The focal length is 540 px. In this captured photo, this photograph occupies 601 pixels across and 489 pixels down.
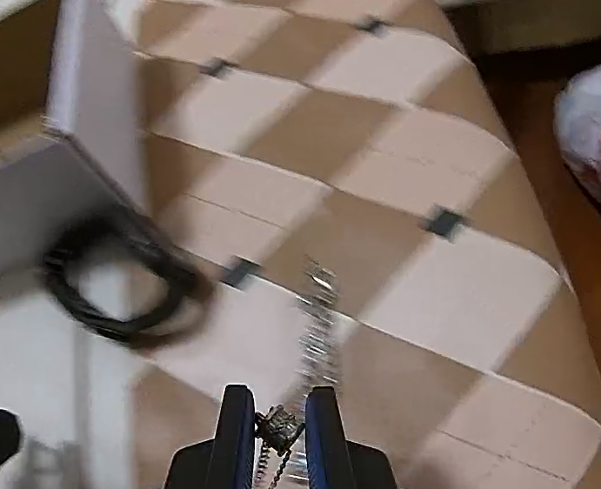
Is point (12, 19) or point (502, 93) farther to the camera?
point (502, 93)

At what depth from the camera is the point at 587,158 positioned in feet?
1.891

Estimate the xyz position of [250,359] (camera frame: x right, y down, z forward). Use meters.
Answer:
(-0.019, 0.043, 0.198)

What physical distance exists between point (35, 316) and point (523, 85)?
29.56 inches

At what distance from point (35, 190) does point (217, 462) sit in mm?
156

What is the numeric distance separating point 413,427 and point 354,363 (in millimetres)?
32

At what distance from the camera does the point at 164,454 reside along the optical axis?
18.8 centimetres

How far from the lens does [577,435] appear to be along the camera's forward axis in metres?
0.157

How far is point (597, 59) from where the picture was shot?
72.0 cm

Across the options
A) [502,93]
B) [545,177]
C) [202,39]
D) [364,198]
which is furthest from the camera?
[502,93]

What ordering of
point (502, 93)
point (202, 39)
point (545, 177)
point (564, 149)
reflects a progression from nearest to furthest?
point (202, 39) < point (564, 149) < point (545, 177) < point (502, 93)

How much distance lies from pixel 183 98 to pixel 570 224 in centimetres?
56.7

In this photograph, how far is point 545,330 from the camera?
6.94 inches

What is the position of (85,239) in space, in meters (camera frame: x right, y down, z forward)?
(-0.098, -0.003, 0.231)

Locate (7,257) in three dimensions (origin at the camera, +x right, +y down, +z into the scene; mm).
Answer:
(-142, 6, 233)

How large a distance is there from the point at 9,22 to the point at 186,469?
26.2 centimetres

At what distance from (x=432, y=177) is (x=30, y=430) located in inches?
8.03

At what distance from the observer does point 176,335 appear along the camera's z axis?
20.9 cm

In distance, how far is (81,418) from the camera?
202 mm

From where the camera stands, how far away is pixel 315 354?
19.3 cm

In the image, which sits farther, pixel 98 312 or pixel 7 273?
pixel 7 273

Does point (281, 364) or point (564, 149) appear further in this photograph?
point (564, 149)

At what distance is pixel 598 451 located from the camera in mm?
153
